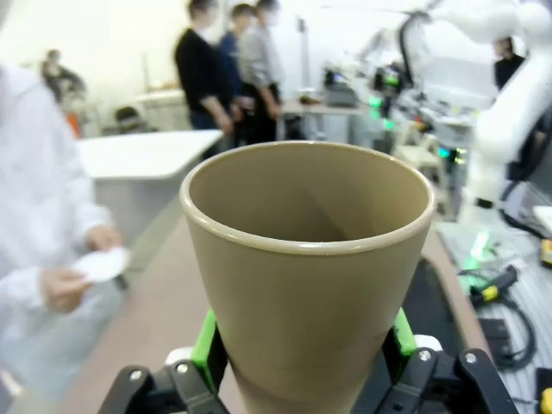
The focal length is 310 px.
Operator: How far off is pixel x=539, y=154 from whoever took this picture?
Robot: approximately 0.541 m
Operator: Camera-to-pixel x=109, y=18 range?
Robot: approximately 2.588 m
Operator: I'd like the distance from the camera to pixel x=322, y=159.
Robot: approximately 0.125 m
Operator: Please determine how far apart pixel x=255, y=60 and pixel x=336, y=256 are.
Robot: approximately 2.169 m
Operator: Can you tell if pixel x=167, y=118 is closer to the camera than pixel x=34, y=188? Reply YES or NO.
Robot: NO
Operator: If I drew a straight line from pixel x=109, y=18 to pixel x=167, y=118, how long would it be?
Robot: approximately 1.375 m
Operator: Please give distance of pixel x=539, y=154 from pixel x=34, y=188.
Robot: approximately 1.065 m
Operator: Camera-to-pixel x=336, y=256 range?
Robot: approximately 0.064 m
